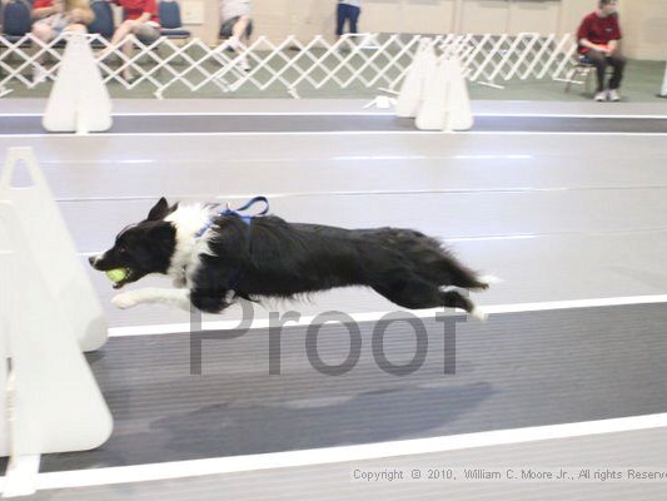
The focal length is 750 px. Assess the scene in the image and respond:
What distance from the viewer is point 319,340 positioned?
3.55 metres

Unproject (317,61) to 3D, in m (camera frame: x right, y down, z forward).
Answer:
(-0.23, -2.68, 10.73)

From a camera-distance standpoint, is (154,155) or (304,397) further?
(154,155)

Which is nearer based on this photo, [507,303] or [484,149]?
[507,303]

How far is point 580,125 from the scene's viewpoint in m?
9.13

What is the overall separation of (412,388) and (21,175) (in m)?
4.19

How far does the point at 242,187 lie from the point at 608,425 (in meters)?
3.71

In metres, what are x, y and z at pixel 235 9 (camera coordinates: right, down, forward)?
(-1.46, -3.59, 11.22)

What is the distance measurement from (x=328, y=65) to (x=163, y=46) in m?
2.87

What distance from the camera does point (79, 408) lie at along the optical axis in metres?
2.52

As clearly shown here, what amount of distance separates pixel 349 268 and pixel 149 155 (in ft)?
14.0

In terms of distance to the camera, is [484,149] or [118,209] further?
[484,149]

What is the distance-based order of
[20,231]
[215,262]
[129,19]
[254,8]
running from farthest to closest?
[254,8]
[129,19]
[215,262]
[20,231]

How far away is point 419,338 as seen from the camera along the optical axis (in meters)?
3.62

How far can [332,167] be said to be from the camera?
6680 mm

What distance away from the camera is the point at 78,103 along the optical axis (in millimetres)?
7496

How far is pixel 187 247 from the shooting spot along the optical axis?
2.83 metres

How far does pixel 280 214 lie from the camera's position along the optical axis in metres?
5.34

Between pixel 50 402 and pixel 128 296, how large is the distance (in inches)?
19.5

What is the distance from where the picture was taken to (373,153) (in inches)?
286

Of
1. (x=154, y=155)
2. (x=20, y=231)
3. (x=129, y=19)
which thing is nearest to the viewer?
(x=20, y=231)

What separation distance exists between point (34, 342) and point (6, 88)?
26.7 ft

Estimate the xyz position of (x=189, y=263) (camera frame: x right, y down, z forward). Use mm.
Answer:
(-545, 50, 2845)
